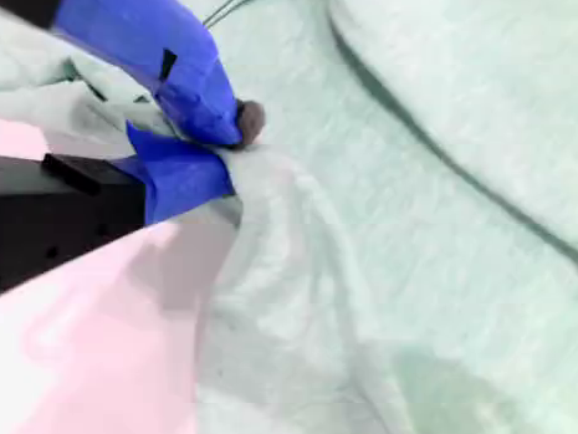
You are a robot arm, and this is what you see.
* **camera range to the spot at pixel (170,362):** 18.2 centimeters
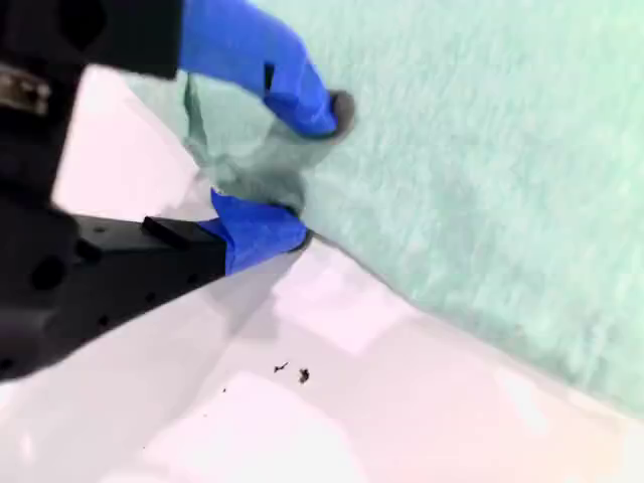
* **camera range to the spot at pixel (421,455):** 11.8 centimeters
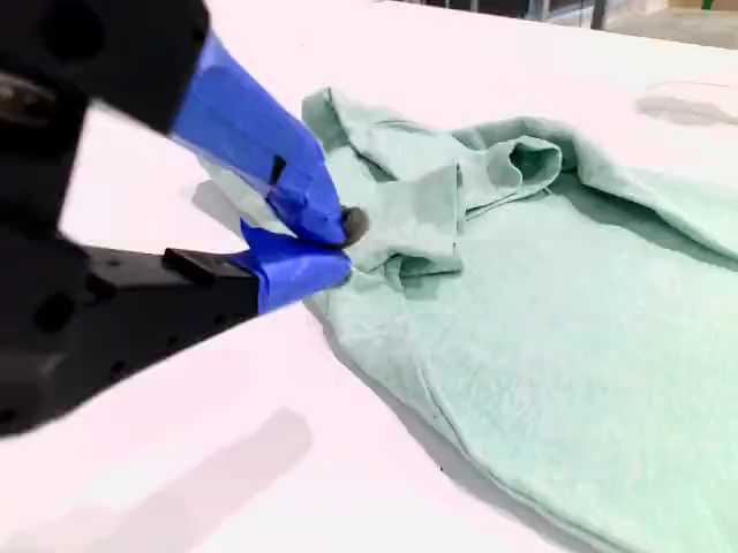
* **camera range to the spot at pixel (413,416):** 14.0 centimeters
